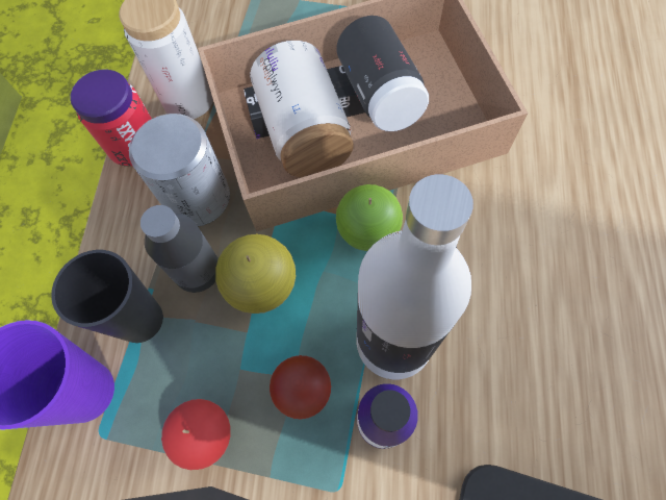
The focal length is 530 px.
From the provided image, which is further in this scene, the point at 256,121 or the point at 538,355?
the point at 256,121

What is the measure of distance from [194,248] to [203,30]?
1.182 ft

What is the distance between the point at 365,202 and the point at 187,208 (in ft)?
0.598

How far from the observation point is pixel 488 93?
0.594 m

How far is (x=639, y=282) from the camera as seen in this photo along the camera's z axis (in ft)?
1.783

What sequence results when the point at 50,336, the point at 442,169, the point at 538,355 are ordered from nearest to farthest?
the point at 50,336
the point at 538,355
the point at 442,169

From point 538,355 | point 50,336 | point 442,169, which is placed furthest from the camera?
point 442,169

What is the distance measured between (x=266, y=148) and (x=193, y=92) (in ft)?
0.337

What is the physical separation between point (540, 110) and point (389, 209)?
25.4 cm

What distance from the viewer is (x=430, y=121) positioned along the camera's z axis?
2.038ft

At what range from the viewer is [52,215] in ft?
5.195

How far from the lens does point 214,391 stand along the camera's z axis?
20.27 inches

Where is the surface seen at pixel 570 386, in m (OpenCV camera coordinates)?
(0.229, 0.132, 0.507)

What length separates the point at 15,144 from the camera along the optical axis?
1.685 meters

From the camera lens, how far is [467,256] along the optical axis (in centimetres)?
56.1

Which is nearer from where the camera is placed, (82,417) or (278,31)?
(82,417)

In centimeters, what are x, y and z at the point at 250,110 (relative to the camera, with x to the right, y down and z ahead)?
(-9.2, -15.5, 58.8)

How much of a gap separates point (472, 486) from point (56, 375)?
40.5 centimetres

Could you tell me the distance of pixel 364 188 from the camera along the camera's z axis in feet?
1.734

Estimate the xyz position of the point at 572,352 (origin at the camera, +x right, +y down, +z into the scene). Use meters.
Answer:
(0.236, 0.101, 0.519)

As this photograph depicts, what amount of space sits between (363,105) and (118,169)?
30.0cm

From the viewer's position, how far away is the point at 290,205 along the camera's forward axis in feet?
1.802
